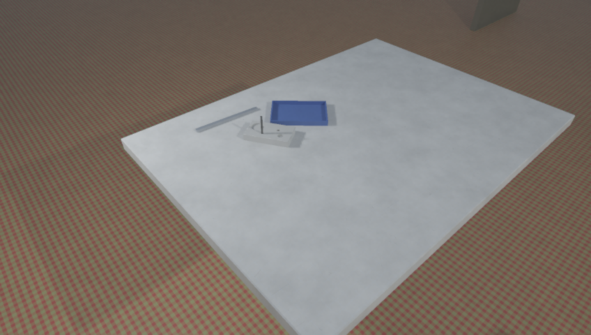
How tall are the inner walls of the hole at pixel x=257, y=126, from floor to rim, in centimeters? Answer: 0.3
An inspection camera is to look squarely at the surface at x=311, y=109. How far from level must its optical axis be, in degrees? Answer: 90
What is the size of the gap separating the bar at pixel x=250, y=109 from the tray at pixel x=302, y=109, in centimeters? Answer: 3.3
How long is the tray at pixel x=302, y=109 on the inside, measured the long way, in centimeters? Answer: 12.5
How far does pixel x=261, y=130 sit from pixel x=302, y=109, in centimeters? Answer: 15.1
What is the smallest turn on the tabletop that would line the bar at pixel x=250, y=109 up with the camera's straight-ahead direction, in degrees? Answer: 53
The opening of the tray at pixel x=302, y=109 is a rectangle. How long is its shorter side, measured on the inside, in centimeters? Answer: 8.4
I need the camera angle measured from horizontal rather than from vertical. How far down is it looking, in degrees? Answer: 40
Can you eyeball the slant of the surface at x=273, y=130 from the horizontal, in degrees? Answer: 1
